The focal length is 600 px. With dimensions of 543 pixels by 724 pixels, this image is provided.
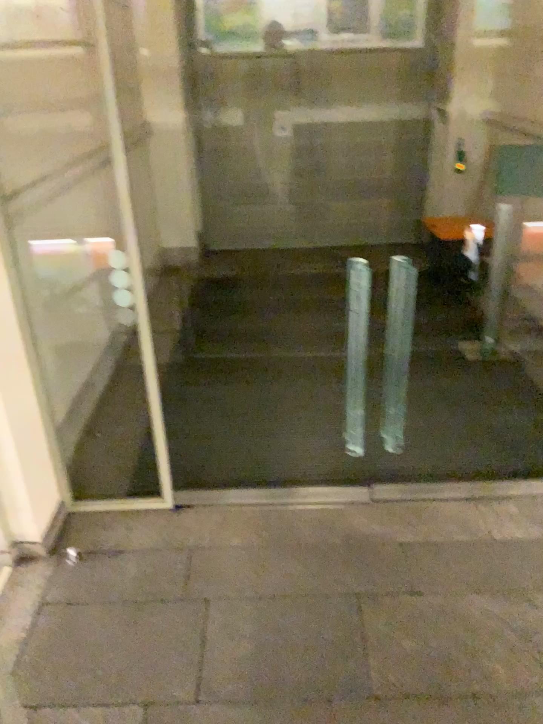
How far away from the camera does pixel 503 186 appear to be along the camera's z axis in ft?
15.7

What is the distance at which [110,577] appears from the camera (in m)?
3.25

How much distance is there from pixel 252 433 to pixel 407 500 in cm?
129

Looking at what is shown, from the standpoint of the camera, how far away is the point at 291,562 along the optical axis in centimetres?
330

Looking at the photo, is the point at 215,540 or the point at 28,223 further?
the point at 28,223

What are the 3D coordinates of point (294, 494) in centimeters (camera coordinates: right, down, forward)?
(15, 88, 373)

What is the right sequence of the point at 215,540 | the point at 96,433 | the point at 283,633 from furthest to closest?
the point at 96,433 → the point at 215,540 → the point at 283,633

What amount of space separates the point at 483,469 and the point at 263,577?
5.66 feet

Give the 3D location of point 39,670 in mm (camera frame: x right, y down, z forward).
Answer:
(-1057, 1448, 2750)

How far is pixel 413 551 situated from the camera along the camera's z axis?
133 inches

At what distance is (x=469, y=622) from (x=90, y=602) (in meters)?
1.91

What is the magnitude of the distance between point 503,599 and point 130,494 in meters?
2.27

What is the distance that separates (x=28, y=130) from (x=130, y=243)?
147cm

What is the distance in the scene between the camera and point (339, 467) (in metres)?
3.99

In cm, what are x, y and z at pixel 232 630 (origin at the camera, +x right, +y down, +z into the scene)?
(-19, 134, 291)

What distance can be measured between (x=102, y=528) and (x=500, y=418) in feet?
9.69

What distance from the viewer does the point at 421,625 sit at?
292cm

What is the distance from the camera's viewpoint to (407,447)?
4.25 metres

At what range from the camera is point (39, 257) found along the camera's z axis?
381cm

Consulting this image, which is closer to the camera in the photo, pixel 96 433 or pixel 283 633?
pixel 283 633

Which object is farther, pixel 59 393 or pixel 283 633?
pixel 59 393

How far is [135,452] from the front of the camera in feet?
14.0

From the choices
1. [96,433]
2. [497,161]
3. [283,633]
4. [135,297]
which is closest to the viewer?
[283,633]
